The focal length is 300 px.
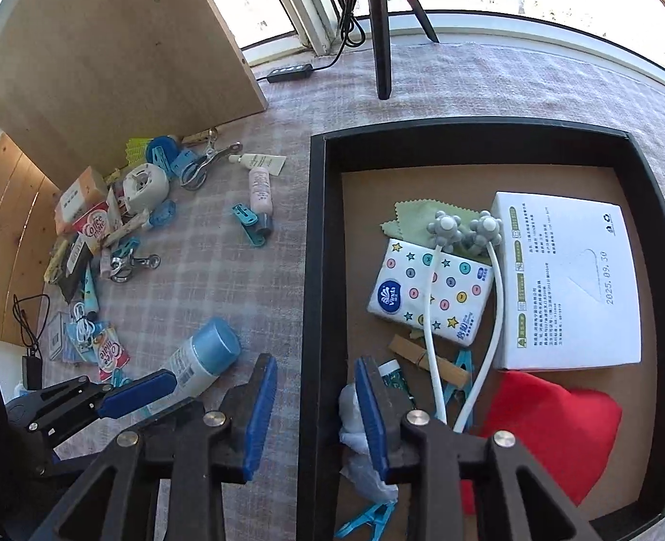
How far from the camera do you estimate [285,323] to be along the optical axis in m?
0.231

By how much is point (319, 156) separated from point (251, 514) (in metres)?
0.302

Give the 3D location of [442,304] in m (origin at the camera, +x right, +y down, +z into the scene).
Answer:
(0.067, 0.020, 0.172)

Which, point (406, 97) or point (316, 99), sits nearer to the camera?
point (406, 97)

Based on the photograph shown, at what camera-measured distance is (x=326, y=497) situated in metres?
0.155

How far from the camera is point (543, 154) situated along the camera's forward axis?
19.8 cm

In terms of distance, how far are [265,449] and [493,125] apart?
0.311 metres

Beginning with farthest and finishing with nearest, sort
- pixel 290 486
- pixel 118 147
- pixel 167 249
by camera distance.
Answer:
1. pixel 118 147
2. pixel 167 249
3. pixel 290 486

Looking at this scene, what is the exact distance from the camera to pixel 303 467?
0.148 metres

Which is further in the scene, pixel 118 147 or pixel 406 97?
pixel 118 147

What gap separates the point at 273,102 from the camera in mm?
326

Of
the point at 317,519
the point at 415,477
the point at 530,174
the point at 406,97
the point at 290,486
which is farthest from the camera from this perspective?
the point at 406,97

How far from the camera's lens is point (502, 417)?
131 millimetres

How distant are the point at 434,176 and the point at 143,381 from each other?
0.270m

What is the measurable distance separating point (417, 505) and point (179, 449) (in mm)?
58

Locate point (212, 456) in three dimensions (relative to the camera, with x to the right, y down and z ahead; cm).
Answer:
(-2.9, 4.6, 5.9)

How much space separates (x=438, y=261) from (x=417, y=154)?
0.102 meters

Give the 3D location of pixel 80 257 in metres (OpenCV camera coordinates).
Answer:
(-0.356, -0.024, 0.309)

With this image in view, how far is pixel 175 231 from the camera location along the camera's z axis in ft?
0.991

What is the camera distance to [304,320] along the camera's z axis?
0.582ft

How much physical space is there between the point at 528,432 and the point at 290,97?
39.5 centimetres

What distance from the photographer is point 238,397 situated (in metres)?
0.085

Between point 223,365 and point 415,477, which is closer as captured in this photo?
point 415,477
